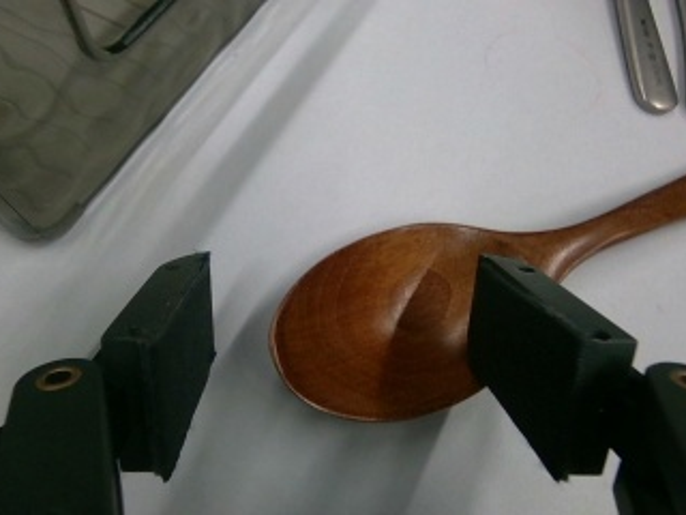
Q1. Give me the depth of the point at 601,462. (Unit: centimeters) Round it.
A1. 7

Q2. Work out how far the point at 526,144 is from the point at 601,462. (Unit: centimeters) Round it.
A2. 10

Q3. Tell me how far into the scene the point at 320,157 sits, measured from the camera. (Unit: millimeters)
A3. 134

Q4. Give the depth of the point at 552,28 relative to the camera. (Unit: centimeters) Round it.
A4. 17

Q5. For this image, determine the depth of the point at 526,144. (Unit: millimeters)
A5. 147

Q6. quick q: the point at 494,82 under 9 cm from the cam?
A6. No

